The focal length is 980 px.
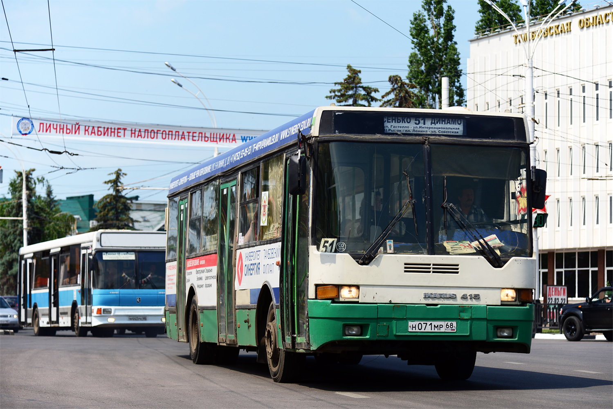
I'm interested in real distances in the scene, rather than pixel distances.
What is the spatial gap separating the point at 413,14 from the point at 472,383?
160 feet

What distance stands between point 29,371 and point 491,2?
61.9 ft

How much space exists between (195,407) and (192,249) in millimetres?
6682

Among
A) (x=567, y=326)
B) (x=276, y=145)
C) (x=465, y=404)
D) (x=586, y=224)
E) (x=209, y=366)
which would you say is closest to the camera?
(x=465, y=404)

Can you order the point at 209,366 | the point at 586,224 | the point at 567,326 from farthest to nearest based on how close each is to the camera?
the point at 586,224, the point at 567,326, the point at 209,366

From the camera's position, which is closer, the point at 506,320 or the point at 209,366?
the point at 506,320

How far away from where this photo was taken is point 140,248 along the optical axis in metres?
27.3

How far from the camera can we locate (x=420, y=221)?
10.4m

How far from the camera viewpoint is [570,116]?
53906 mm

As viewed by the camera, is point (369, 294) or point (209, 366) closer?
point (369, 294)

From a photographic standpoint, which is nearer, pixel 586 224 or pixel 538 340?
pixel 538 340

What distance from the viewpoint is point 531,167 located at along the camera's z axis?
432 inches

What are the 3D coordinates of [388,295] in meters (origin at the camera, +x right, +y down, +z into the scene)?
(0.87, 0.96, 10.34)

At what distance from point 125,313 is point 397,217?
1807 cm

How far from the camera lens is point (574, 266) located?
55.2 m

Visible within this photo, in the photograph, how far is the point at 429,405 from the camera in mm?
9578

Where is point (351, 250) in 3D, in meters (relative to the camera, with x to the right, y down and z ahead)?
(0.48, 0.49, 10.34)

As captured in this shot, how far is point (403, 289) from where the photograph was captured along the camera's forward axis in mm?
10359

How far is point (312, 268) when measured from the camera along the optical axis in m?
10.4

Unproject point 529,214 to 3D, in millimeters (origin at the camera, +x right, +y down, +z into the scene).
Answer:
(2455, 110, 10773)

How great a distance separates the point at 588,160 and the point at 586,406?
4534 centimetres

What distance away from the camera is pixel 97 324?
27.2 m

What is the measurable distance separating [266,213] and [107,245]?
15838 mm
